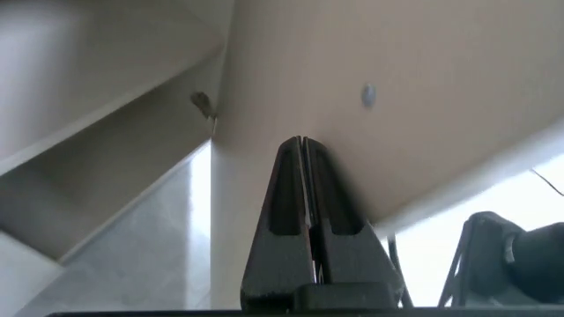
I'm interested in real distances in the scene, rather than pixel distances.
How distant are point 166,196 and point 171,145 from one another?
0.172m

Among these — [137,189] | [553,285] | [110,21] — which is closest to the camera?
[553,285]

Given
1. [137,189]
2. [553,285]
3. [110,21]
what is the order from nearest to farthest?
[553,285]
[110,21]
[137,189]

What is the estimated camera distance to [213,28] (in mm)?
456

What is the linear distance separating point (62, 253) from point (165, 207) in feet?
0.848

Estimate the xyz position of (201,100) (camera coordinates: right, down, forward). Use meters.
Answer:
(-0.164, -0.126, 0.590)

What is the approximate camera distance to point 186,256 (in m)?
0.698

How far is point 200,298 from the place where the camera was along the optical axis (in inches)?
26.97

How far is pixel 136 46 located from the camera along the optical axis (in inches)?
15.27

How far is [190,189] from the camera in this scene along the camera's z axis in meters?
0.773

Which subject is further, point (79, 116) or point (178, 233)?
point (178, 233)

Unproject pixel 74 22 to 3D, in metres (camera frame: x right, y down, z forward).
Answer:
(-0.269, -0.182, 0.371)

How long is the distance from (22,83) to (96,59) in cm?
8.1

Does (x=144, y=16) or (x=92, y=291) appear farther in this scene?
(x=92, y=291)

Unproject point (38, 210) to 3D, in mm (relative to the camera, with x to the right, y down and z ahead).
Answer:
(-422, 85, 495)

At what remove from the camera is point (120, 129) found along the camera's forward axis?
612 millimetres

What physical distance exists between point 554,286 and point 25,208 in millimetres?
749

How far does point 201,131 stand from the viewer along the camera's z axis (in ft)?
2.227

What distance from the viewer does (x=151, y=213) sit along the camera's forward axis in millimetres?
708

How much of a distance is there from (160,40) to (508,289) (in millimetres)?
542

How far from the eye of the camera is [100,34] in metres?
0.377

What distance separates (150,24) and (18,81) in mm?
180

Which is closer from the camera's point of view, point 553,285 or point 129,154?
point 553,285
